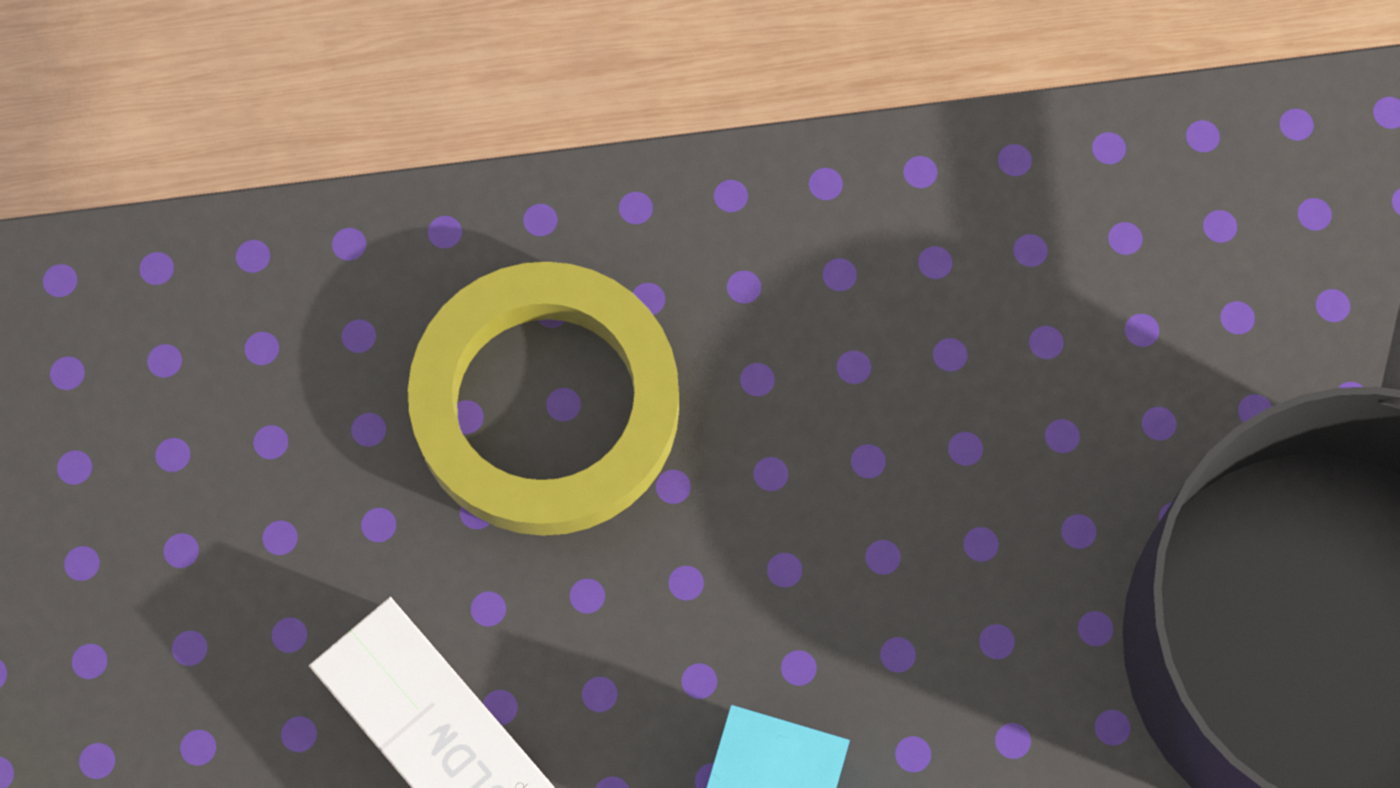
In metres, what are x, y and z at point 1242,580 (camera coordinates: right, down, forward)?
(0.226, 0.078, 1.123)

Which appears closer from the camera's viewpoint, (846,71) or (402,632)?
(402,632)

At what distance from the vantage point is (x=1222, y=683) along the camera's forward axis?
111.2 centimetres

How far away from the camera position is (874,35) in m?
2.12

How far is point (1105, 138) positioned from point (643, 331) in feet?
0.73

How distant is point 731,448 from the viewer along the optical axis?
114.1cm

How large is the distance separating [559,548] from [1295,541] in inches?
12.11

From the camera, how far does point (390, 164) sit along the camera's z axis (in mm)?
2090

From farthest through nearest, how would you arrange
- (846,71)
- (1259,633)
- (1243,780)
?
(846,71)
(1259,633)
(1243,780)

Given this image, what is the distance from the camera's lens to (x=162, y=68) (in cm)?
211.0

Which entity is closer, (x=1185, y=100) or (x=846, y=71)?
(x=1185, y=100)

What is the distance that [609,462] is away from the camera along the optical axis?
1115 millimetres

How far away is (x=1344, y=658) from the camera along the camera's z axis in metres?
1.11

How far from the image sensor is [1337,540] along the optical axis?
112.7 cm

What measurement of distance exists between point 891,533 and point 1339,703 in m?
0.20

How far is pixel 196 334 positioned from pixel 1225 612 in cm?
45.0

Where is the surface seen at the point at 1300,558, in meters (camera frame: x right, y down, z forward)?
(0.250, 0.069, 1.125)

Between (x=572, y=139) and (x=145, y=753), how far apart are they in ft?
3.46

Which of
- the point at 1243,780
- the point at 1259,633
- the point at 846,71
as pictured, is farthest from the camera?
the point at 846,71

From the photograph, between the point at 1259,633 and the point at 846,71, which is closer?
the point at 1259,633

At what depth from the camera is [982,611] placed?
1.12 meters

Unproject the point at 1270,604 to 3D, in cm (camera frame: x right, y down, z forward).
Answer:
(23.7, 8.7, 112.1)

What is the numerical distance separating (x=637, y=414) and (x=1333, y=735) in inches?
12.40
